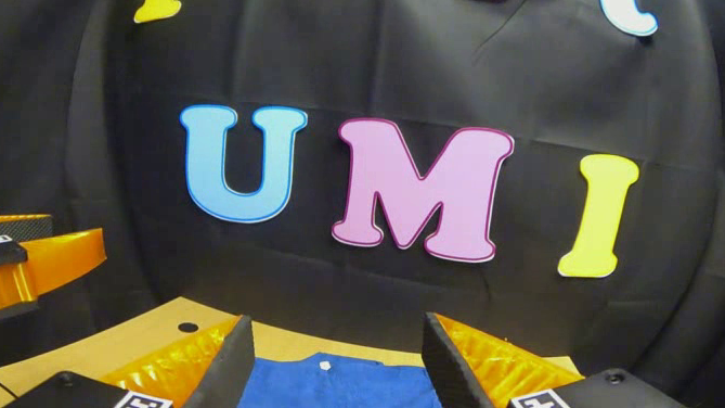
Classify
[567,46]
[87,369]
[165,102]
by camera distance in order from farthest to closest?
[165,102]
[567,46]
[87,369]

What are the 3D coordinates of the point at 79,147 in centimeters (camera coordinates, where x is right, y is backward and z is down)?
(-80.3, -73.4, -16.2)

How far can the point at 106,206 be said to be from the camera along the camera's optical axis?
83.6cm

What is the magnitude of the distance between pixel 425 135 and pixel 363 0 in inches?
16.19

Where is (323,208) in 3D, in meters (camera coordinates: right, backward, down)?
(-0.089, -0.796, 0.013)

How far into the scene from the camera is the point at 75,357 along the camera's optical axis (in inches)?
20.40

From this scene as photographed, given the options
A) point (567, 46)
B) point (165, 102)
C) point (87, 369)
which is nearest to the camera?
point (87, 369)

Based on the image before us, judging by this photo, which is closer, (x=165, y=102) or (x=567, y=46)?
(x=567, y=46)

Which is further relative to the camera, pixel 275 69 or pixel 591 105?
pixel 275 69

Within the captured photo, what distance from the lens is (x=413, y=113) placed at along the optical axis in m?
0.723

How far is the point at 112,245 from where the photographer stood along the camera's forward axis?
0.855 metres

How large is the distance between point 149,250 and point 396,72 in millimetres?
912

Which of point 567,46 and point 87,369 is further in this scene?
point 567,46

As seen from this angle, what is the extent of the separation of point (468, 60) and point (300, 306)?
0.792 m

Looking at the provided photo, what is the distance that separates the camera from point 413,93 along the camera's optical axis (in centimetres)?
71.8

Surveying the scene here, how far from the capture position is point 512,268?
0.724m

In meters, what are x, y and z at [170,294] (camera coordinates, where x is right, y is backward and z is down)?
(-0.599, -0.952, 0.343)

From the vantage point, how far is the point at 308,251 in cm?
82.0

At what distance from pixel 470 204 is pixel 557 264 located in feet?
0.891

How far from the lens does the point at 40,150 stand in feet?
2.008

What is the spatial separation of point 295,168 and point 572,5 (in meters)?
0.852

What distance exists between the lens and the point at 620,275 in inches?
26.39

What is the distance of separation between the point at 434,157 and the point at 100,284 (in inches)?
40.59
